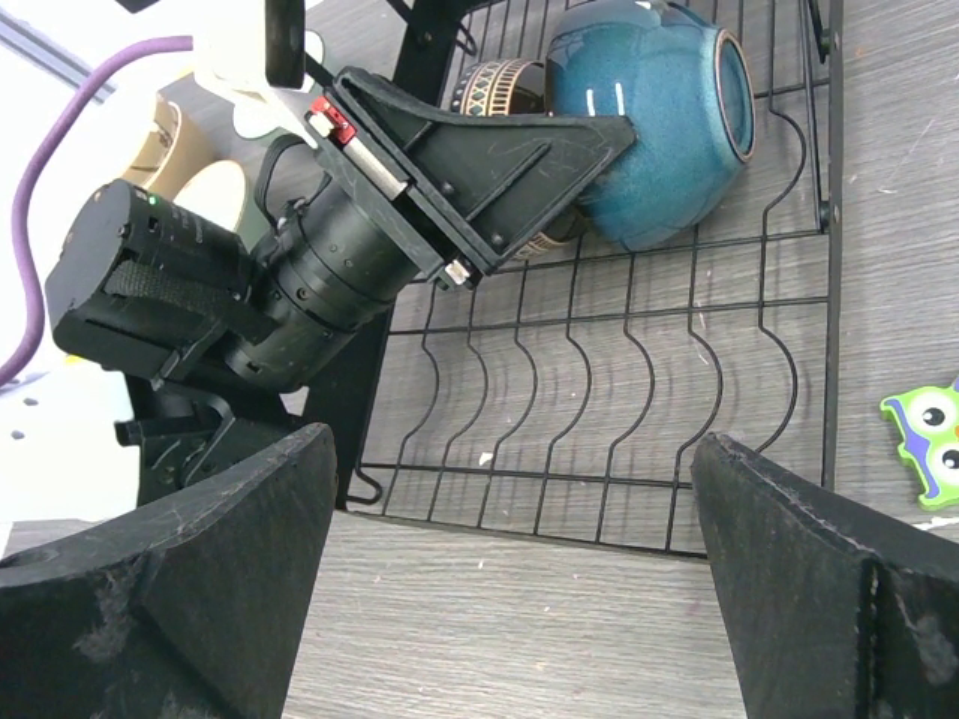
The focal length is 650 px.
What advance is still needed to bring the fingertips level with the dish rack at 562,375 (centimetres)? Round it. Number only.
16
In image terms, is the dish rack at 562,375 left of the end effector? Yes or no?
No
